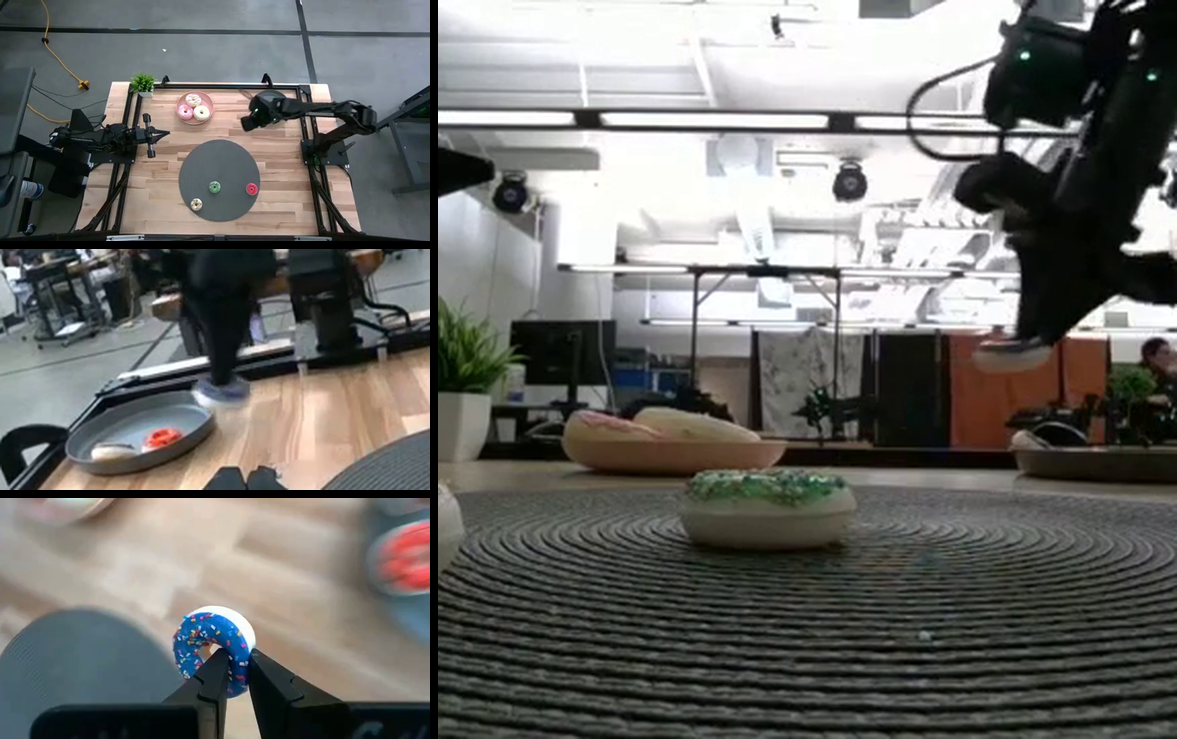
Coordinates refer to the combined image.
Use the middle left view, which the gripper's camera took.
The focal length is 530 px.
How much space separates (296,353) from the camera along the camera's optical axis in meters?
0.775

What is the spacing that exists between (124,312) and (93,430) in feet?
14.858

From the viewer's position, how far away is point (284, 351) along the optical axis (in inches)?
32.23

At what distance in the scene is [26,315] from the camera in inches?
199.36

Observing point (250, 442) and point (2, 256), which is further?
point (2, 256)

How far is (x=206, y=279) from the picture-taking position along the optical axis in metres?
0.419

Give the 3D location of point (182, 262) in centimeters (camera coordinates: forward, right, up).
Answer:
(46.7, -2.9, 9.3)

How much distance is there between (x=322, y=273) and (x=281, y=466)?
0.295 metres

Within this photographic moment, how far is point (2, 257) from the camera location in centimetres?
496.7

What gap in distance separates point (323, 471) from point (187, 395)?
12.03 inches

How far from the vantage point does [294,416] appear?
0.631 m

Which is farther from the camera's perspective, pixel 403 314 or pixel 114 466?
pixel 403 314

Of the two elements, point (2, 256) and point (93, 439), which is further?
point (2, 256)

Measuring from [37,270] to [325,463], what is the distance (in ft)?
16.161

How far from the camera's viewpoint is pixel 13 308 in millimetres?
5040

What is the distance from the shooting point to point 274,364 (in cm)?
78.6

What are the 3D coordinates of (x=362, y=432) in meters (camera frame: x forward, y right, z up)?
(0.545, 0.153, -0.066)

